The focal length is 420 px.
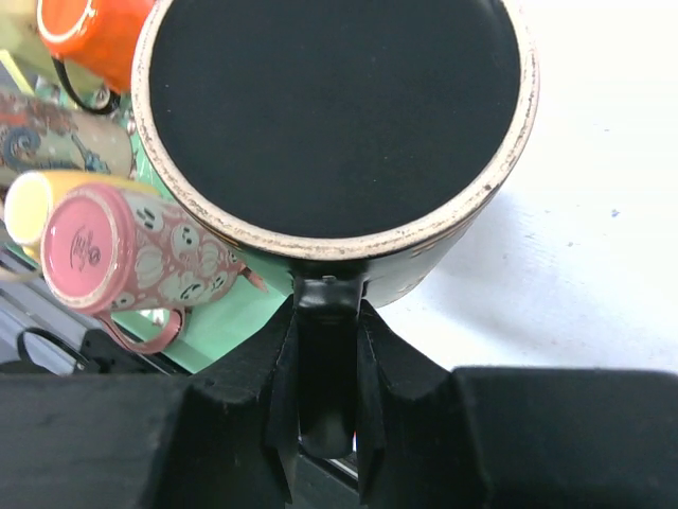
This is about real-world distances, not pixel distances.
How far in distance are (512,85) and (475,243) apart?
0.195 metres

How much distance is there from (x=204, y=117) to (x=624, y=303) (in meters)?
0.257

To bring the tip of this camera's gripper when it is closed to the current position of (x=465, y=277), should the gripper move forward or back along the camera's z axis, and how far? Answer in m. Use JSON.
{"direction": "forward", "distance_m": 0.134}

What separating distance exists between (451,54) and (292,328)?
78mm

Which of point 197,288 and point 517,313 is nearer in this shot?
point 517,313

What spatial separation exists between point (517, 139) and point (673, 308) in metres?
0.215

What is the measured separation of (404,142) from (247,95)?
0.041m

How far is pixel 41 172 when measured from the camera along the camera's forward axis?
12.58 inches

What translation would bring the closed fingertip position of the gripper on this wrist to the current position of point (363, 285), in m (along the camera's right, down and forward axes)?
(0.011, -0.010, -0.032)

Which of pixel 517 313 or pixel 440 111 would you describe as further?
pixel 517 313

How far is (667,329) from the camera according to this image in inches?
9.30

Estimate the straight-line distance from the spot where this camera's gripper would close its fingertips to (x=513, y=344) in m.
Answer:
0.172

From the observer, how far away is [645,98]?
0.814ft

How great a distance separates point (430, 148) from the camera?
9.7 centimetres

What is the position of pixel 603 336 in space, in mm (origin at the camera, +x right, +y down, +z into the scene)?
(161, 50, 249)

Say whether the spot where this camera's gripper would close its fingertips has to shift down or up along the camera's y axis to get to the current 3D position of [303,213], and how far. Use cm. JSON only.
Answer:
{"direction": "up", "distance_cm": 2.8}

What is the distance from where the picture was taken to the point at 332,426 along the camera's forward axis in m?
0.117

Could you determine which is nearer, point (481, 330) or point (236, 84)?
point (236, 84)

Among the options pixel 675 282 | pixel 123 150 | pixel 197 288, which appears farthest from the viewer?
pixel 123 150

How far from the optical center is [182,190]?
3.89 inches

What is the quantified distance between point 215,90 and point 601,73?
0.259 m

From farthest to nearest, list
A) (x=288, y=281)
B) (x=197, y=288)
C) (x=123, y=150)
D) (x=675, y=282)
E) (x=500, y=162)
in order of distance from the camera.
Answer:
(x=123, y=150) → (x=197, y=288) → (x=675, y=282) → (x=288, y=281) → (x=500, y=162)

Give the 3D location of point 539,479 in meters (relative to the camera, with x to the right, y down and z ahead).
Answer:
(0.014, 0.016, 0.029)

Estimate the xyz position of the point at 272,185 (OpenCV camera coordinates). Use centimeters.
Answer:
(-1.5, -1.6, 9.9)

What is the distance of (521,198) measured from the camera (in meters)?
0.272

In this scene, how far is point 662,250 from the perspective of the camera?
0.786 ft

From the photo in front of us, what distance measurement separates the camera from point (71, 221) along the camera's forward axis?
10.77 inches
